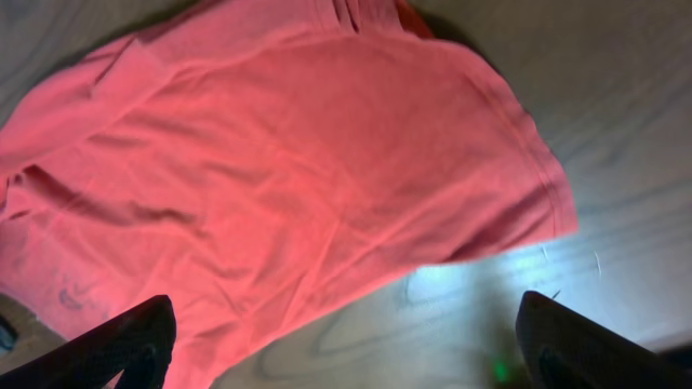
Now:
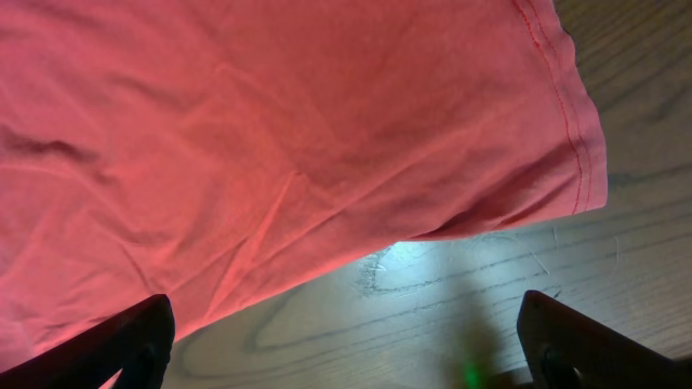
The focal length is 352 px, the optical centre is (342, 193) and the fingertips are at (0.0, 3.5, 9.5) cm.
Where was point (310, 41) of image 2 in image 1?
[341, 132]
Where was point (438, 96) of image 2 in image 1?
[437, 162]
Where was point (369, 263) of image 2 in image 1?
[401, 283]
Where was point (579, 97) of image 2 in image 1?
[543, 155]
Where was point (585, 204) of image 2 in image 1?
[562, 231]
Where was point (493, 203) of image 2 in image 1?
[490, 234]
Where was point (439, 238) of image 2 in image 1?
[452, 262]
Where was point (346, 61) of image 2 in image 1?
[368, 143]
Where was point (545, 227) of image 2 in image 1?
[536, 248]
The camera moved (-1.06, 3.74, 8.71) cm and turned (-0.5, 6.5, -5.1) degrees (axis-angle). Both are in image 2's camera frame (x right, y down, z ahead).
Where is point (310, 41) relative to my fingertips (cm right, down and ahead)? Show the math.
In image 1: (341, 132)
Lens distortion: small
Without the rotation = (341, 132) rotated by (0.5, -6.5, 5.1) degrees = (307, 127)
Shift in y = 127 - 41 = 86 px
Pixels from centre = 127 - 193 = -66 px
Depth = (focal length × move down - pixels from centre × move ahead) / shift = (352 × 3.74 - (-66) × 8.71) / 86 = (1316.48 - (-574.86)) / 86 = 1891.34 / 86 = 22.0 cm
Right of the camera = (x - centre x) × depth / focal length = (310 - 342) × 22.0 / 352 = -2.0 cm
Down from the camera = (y - centre y) × depth / focal length = (41 - 193) × 22.0 / 352 = -9.5 cm
From the fingertips = (right, down, depth) - fingertips = (-2.0, -9.5, 22.0) - (0.0, 3.5, 9.5) = (-2.0, -13.0, 12.5) cm
Would the fingertips close on that exact spot? no
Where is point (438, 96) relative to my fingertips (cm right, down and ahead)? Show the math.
In image 1: (437, 162)
Lens distortion: small
Without the rotation = (437, 162) rotated by (0.5, -6.5, 5.1) degrees = (398, 166)
Shift in y = 166 - 96 = 70 px
Pixels from centre = 166 - 193 = -27 px
Depth = (focal length × move down - pixels from centre × move ahead) / shift = (352 × 3.74 - (-27) × 8.71) / 70 = (1316.48 - (-235.17)) / 70 = 1551.65 / 70 = 22.2 cm
Right of the camera = (x - centre x) × depth / focal length = (438 - 342) × 22.2 / 352 = 6.1 cm
Down from the camera = (y - centre y) × depth / focal length = (96 - 193) × 22.2 / 352 = -6.1 cm
From the fingertips = (right, down, depth) - fingertips = (6.1, -6.1, 22.2) - (0.0, 3.5, 9.5) = (6.1, -9.6, 12.7) cm
Would the fingertips close on that exact spot? no
